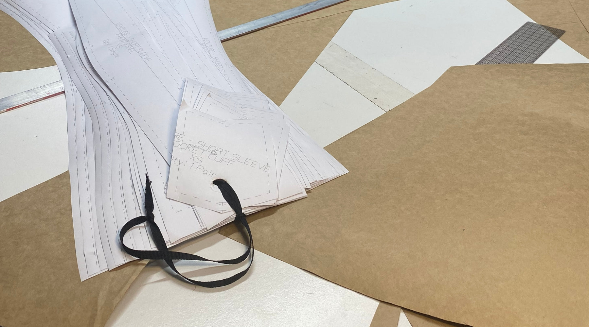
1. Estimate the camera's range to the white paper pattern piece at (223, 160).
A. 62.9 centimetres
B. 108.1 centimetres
A
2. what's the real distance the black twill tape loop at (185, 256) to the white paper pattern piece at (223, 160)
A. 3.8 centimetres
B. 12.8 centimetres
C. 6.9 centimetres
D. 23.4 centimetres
B
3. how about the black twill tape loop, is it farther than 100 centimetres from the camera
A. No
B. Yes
A
